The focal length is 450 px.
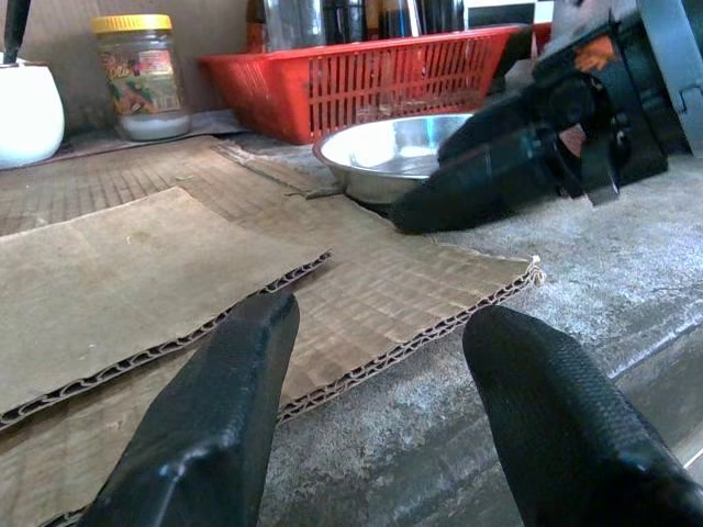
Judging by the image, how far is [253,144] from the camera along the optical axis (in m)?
0.45

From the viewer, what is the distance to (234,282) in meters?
0.17

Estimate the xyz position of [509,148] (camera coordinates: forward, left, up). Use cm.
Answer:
(16.8, -5.9, 4.3)

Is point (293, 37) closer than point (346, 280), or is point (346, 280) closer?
point (346, 280)

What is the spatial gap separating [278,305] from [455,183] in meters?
0.10

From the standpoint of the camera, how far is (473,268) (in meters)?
0.16

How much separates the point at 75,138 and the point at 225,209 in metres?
0.34

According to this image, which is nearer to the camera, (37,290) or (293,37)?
(37,290)

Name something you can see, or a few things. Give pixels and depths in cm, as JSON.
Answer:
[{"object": "cardboard", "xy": [361, 295], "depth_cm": 15.8}]

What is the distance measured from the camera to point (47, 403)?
11.4 centimetres

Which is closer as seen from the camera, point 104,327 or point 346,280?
point 104,327

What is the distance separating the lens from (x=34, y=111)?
396mm

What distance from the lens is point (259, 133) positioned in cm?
49.2

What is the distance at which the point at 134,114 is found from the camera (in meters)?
0.46

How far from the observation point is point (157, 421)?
0.06m

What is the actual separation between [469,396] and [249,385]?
7.2 cm

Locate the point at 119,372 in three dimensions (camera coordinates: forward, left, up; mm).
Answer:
(125, 66, -31)

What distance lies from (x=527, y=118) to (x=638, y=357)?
10.0cm
